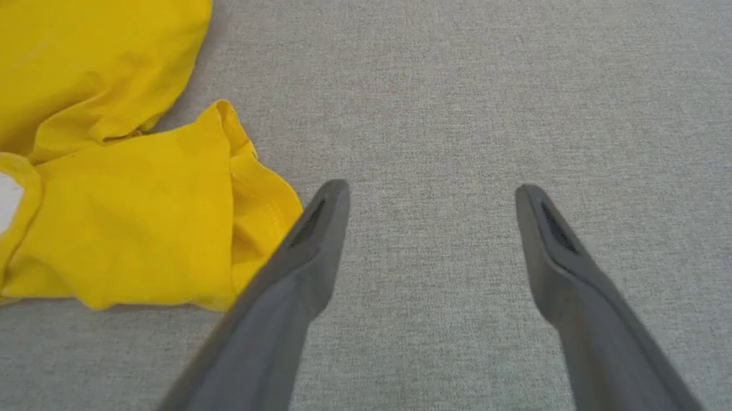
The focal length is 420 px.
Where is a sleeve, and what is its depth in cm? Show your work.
Pixel: (153, 217)
Endpoints: (5, 281), (286, 182)
Apparent span = sqrt((286 - 5)^2 + (281 - 182)^2) = 298 px
Real span: about 11.7 cm
Distance = focal length * real span / apparent span = 420 * 11.7 / 298 = 16.5 cm
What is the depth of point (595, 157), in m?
0.205
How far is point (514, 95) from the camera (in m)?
0.223
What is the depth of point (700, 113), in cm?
22.4
